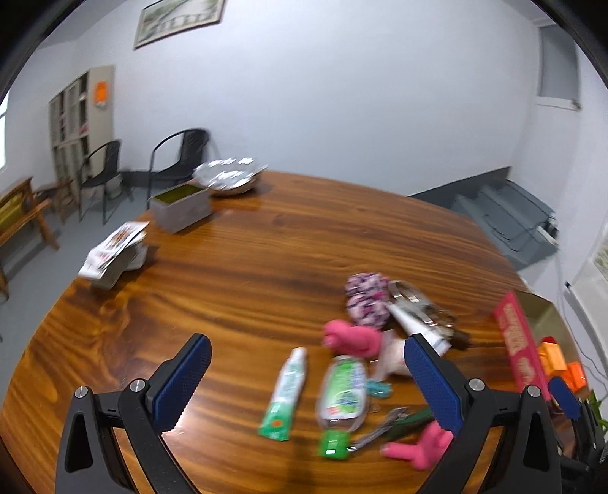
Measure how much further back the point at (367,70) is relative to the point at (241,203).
0.73m
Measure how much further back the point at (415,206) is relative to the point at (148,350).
0.45m
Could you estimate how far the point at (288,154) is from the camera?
1.77m
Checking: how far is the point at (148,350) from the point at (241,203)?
0.38m
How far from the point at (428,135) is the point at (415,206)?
1.30m
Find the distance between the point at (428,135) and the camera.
1.44m
